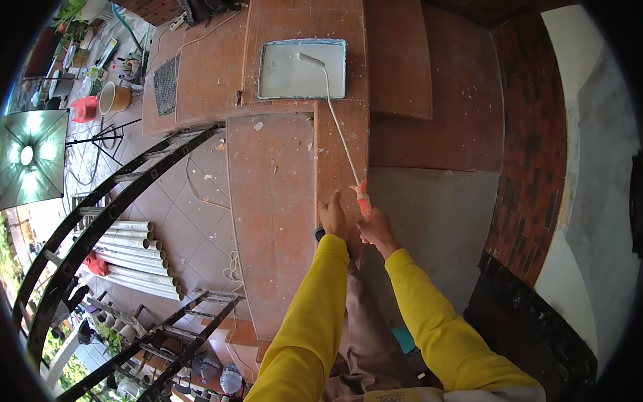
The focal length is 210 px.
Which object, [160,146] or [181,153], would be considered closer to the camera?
[181,153]

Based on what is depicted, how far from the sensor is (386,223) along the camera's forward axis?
485 millimetres

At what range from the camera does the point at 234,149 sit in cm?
110.9

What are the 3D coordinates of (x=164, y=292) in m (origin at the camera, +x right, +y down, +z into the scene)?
(-1.564, 0.903, 1.561)

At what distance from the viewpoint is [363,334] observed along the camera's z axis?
1.651ft

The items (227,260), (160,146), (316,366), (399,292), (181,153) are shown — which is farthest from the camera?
(227,260)

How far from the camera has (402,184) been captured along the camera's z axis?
131.5 centimetres

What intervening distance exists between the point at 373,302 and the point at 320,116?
2.418ft

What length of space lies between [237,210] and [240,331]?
130.7cm

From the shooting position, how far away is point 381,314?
0.551 meters

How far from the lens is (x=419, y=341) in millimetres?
308

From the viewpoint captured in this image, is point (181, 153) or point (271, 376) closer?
point (271, 376)

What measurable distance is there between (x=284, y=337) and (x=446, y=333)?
275 mm

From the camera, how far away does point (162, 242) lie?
5.023 ft

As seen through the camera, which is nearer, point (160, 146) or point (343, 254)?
point (343, 254)

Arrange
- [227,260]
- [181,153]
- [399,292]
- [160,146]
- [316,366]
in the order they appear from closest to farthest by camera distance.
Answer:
[316,366] < [399,292] < [181,153] < [160,146] < [227,260]

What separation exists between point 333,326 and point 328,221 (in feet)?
0.732

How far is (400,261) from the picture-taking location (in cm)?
41.4

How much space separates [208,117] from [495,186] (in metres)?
2.107

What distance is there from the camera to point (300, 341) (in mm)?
263

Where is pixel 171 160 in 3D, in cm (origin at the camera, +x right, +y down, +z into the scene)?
(-68.9, -19.0, 79.8)

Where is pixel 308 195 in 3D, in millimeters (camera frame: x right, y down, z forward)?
(-71, -33, 1213)

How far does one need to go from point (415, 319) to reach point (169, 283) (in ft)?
6.843
